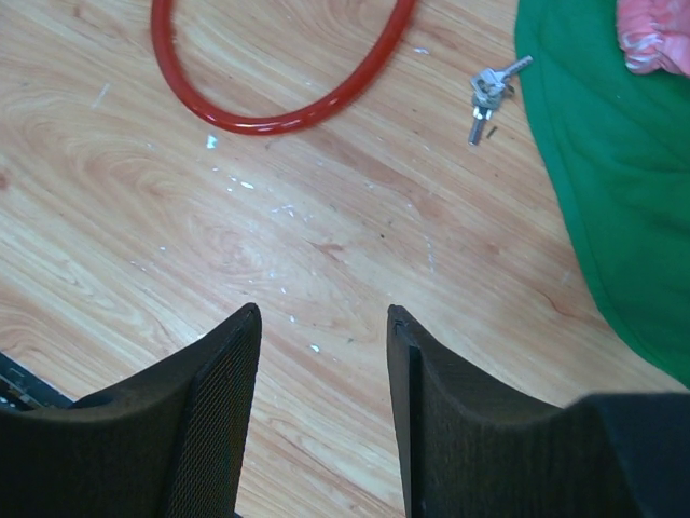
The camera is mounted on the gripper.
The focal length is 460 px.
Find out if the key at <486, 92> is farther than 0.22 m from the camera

yep

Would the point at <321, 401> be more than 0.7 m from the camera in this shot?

nope

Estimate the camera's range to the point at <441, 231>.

about 0.318 m

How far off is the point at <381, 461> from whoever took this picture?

about 0.328 m

